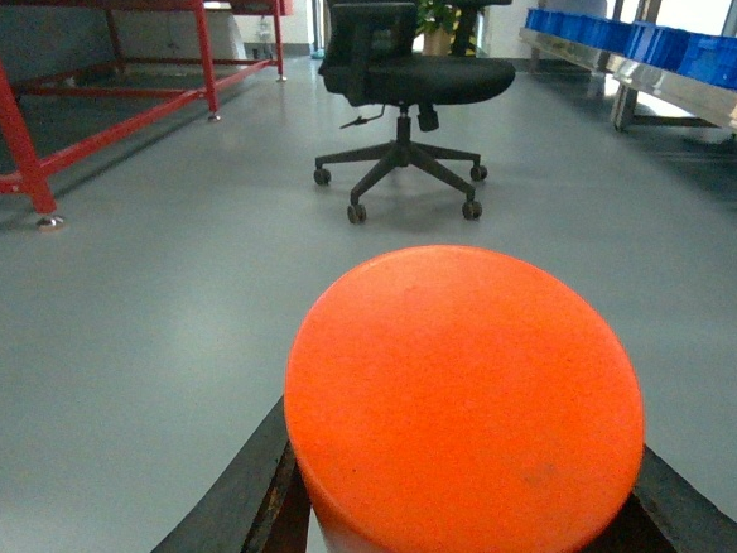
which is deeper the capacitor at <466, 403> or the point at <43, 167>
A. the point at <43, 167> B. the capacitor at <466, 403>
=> A.
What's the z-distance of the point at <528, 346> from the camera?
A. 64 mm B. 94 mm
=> A.
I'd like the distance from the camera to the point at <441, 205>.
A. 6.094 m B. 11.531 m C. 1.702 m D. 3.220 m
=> C.
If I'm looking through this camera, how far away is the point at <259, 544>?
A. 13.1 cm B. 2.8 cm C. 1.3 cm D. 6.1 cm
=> D.
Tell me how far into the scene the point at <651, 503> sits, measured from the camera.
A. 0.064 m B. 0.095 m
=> A.
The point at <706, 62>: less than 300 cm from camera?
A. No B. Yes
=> B.
